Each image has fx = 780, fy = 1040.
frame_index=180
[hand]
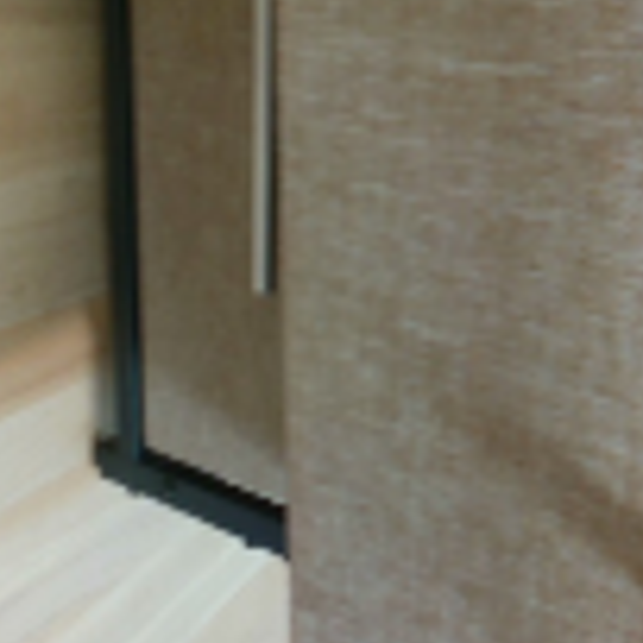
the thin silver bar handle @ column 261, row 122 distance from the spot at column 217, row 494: 15 cm
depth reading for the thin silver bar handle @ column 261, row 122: 37 cm
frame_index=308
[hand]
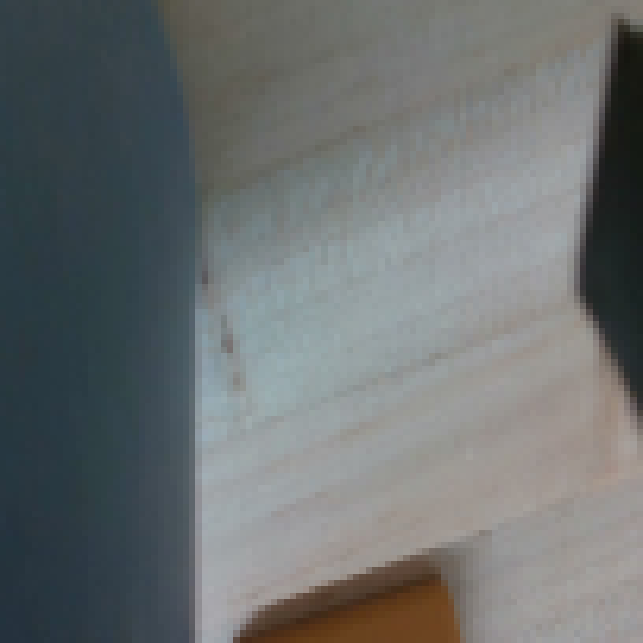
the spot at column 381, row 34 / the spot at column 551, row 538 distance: 9 cm
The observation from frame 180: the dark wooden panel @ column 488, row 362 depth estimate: 17 cm
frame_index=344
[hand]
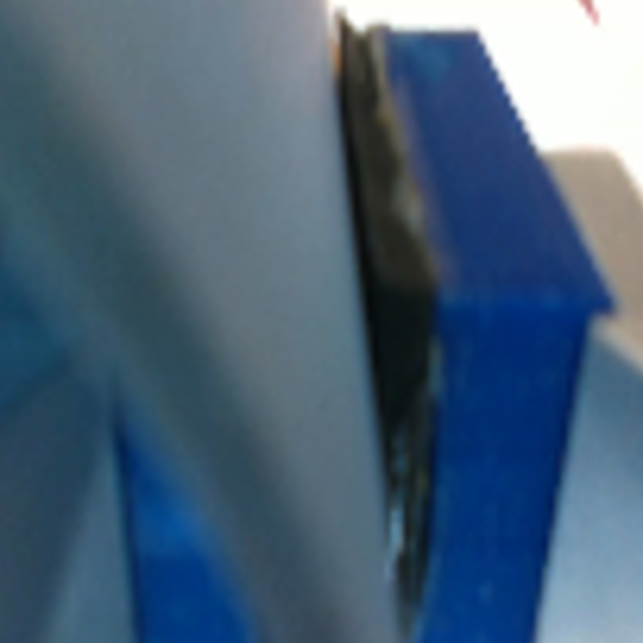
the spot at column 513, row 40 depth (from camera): 37 cm
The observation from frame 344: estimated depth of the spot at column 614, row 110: 39 cm
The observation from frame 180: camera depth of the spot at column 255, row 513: 41 cm
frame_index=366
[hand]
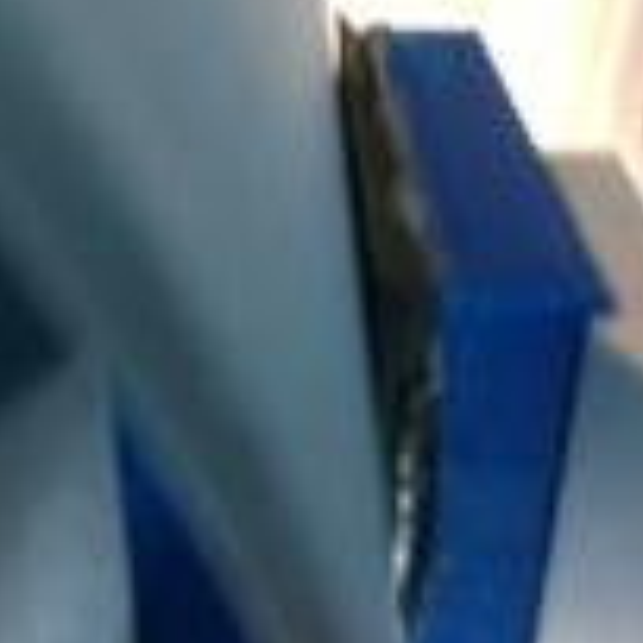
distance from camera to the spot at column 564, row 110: 57 cm
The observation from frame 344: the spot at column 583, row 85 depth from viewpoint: 38 cm
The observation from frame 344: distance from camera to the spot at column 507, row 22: 37 cm
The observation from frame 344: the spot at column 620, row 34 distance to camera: 38 cm
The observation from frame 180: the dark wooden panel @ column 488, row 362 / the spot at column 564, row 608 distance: 4 cm
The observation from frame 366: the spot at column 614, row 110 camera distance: 58 cm
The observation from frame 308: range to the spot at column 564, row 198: 13 cm
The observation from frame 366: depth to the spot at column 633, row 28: 56 cm
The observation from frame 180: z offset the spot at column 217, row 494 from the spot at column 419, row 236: 24 cm
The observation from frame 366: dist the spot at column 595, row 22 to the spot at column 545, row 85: 5 cm
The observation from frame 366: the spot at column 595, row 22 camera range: 56 cm
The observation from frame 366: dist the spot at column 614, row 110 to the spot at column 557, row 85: 5 cm
